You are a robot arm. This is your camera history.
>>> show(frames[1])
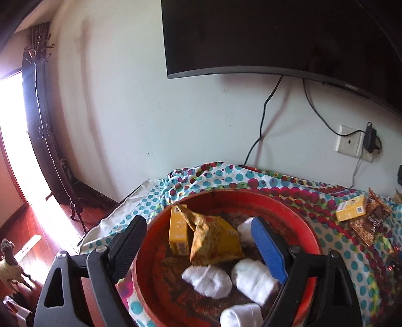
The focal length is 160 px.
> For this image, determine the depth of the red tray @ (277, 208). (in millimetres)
307 mm
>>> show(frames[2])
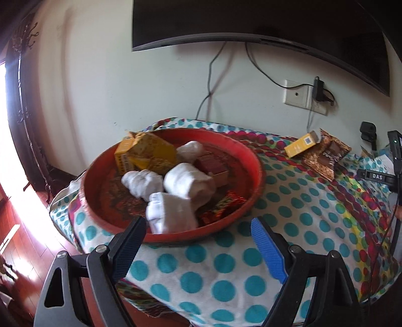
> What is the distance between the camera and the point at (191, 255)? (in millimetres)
159 mm
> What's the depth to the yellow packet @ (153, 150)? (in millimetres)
262 mm
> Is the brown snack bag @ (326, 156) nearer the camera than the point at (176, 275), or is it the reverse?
The point at (176, 275)
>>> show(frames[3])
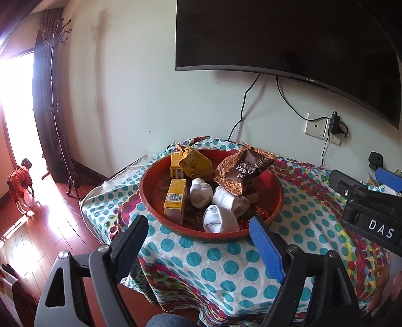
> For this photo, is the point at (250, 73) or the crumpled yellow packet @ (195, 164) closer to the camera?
The crumpled yellow packet @ (195, 164)
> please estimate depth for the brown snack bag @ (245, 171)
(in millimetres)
304 mm
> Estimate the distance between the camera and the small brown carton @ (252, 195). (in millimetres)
315 mm
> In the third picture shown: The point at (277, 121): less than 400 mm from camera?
No
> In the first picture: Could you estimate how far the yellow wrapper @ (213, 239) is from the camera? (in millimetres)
217 mm
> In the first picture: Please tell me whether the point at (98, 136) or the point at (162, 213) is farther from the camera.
The point at (98, 136)
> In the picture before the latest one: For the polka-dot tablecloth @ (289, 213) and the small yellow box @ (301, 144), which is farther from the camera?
The small yellow box
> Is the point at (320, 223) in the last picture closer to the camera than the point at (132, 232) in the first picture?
No
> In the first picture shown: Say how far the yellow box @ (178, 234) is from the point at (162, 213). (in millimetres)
76 mm
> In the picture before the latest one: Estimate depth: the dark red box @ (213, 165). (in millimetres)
262 mm
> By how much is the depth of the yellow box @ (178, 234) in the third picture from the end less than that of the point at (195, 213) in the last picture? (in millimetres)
61 mm
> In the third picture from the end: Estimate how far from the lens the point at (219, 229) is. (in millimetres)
226 mm
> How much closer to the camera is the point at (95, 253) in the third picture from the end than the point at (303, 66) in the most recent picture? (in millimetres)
240 mm
